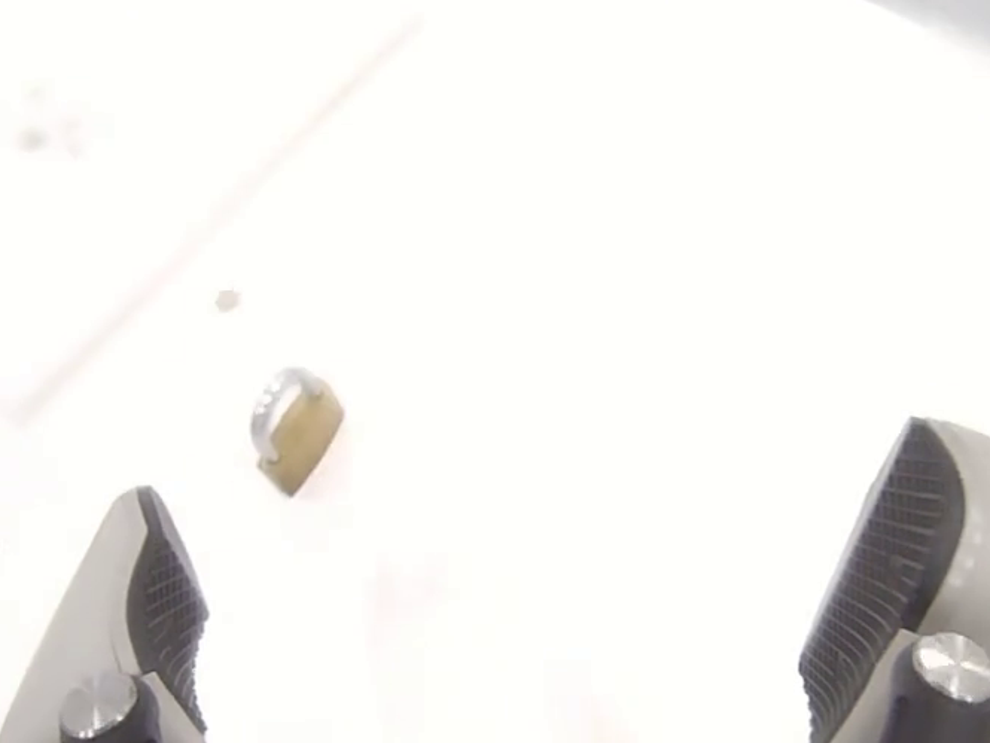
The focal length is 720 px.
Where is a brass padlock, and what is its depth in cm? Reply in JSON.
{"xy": [295, 417], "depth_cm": 28.4}
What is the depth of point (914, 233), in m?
0.369
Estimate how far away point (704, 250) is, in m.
0.358
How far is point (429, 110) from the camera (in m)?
0.376
